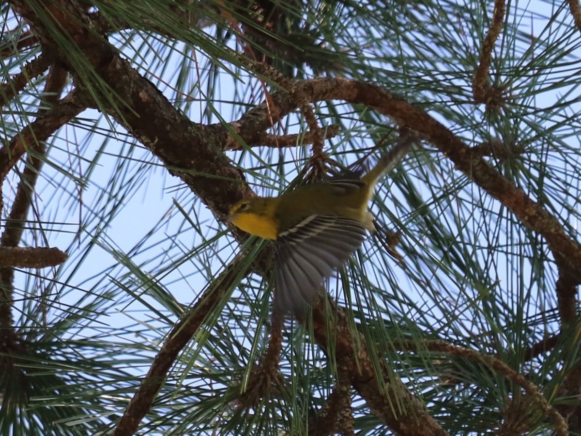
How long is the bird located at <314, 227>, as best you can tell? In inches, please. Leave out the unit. 5.3
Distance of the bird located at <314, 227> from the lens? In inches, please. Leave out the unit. 26.5
